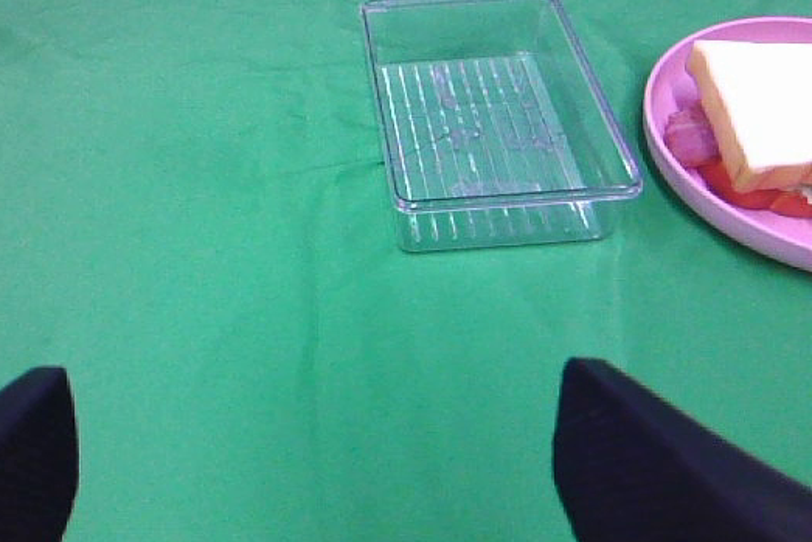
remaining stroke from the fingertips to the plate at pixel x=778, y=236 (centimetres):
27.5
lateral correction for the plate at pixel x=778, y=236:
right
